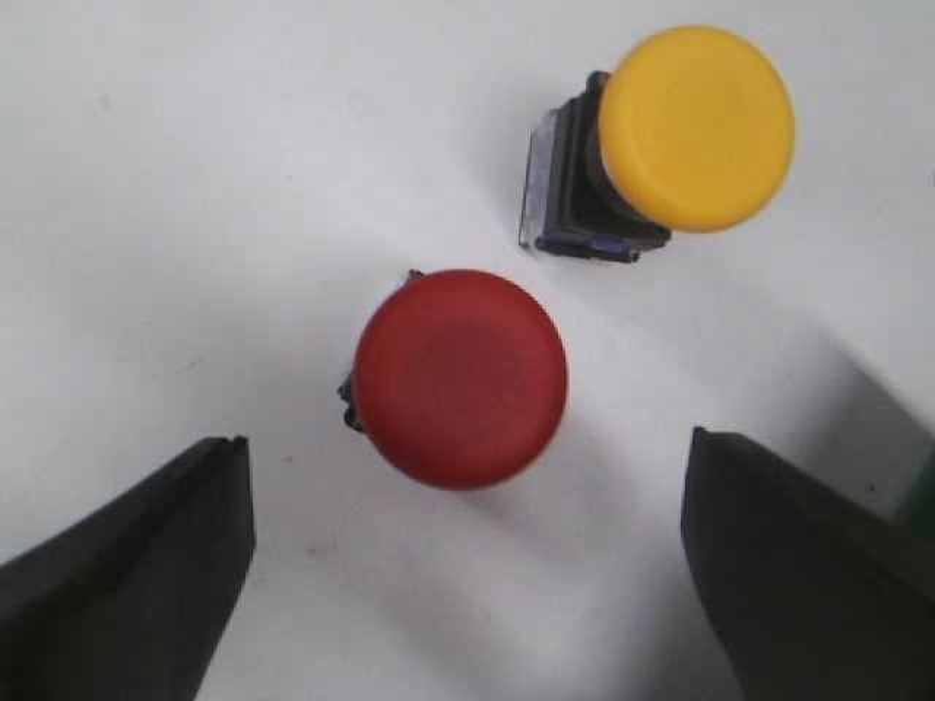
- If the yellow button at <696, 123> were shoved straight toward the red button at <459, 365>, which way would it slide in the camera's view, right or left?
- Left.
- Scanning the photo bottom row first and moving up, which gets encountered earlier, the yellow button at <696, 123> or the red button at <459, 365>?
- The red button.
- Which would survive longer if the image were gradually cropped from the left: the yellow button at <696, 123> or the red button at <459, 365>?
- The yellow button.
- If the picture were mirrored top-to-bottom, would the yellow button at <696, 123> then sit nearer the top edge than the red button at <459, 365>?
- No.
